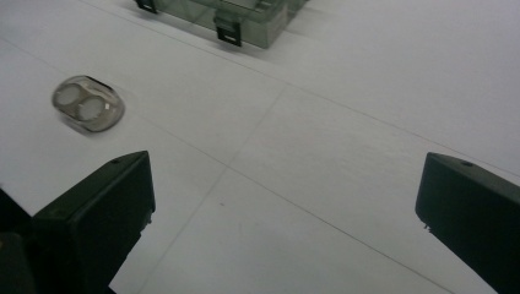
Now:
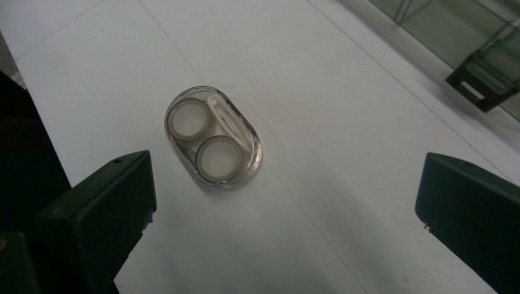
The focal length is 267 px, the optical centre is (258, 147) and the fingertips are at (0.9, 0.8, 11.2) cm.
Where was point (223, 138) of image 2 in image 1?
[93, 97]
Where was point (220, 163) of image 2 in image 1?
[91, 111]
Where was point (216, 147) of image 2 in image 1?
[89, 103]
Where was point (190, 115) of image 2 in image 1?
[69, 93]
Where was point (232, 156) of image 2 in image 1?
[98, 105]
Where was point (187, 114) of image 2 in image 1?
[66, 92]
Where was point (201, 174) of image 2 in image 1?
[80, 120]
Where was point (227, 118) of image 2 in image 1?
[94, 88]
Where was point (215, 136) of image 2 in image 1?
[86, 98]
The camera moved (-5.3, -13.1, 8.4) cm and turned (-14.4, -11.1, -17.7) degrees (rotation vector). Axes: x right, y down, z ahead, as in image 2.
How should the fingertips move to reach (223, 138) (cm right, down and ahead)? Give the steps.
In image 1: (93, 97)
Lens distortion: small
With the camera's turn undone = (93, 97) rotated by (14.4, 11.1, 17.7) degrees = (177, -11)
Disparity in y = -11 - 138 = -149 px
Pixels from centre = -11 - 147 = -158 px
Depth = (focal length · move down - pixels from centre · move ahead) / disparity = (267 · (-13.1) - (-158) · 8.4) / (-149) = (-3497.7 - (-1327.2)) / (-149) = -2170.5 / (-149) = 14.6 cm
Right of the camera = (x - centre x) · depth / focal length = (223 - 258) · 14.6 / 267 = -1.9 cm
Down from the camera = (y - centre y) · depth / focal length = (138 - 147) · 14.6 / 267 = -0.5 cm
Offset = (right, down, depth) - fingertips = (-1.9, -0.5, 14.6) - (0.9, 0.8, 11.2) = (-2.8, -1.3, 3.4) cm
Between the fingers? no
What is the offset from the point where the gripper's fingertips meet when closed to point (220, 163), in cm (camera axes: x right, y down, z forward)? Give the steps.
In image 1: (91, 111)
Lens distortion: small
With the camera's turn undone = (91, 111) rotated by (14.4, 11.1, 17.7) degrees = (173, 4)
Disparity in y = 4 - 163 = -159 px
Pixels from centre = 4 - 147 = -143 px
Depth = (focal length · move down - pixels from centre · move ahead) / disparity = (267 · (-13.1) - (-143) · 8.4) / (-159) = (-3497.7 - (-1201.2)) / (-159) = -2296.5 / (-159) = 14.4 cm
Right of the camera = (x - centre x) · depth / focal length = (220 - 258) · 14.4 / 267 = -2.0 cm
Down from the camera = (y - centre y) · depth / focal length = (163 - 147) · 14.4 / 267 = 0.9 cm
Offset = (right, down, depth) - fingertips = (-2.0, 0.9, 14.4) - (0.9, 0.8, 11.2) = (-2.9, 0.1, 3.2) cm
Between the fingers? no
